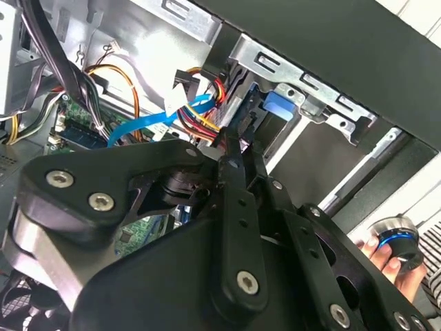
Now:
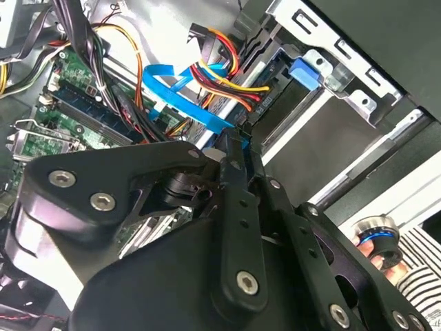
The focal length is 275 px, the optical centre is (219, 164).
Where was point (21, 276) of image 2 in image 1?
[47, 305]
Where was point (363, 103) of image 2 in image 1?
[341, 125]
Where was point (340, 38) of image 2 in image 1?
[304, 72]
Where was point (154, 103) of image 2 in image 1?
[153, 133]
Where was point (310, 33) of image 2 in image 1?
[274, 71]
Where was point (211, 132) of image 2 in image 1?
hidden
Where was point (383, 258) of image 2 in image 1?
[404, 261]
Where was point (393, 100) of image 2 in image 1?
[369, 121]
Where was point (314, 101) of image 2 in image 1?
[293, 129]
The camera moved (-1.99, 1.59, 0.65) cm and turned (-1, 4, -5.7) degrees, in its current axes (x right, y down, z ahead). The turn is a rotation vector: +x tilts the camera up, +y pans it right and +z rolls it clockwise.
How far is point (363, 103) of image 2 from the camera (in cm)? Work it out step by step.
Same point in image 1: (341, 125)
Lens distortion: small
Corrected for the turn = (341, 125) rotated by (1, -4, 5.7) degrees = (322, 132)
Shift in x = 322 − 363 = -41 px
Pixels from centre = 322 − 219 = 103 px
Depth = (focal length × move right − pixels from centre × move ahead) / shift = (275 × (-1.99) − 103 × 0.65) / (-41) = (-547.25 − 66.95) / (-41) = -614.2 / (-41) = 15.0 cm
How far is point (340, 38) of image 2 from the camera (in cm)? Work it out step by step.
Same point in image 1: (304, 72)
Lens distortion: small
Corrected for the turn = (304, 72) rotated by (1, -4, 5.7) degrees = (293, 76)
Shift in x = 293 − 340 = -47 px
Pixels from centre = 293 − 219 = 74 px
Depth = (focal length × move right − pixels from centre × move ahead) / shift = (275 × (-1.99) − 74 × 0.65) / (-47) = (-547.25 − 48.1) / (-47) = -595.35 / (-47) = 12.7 cm
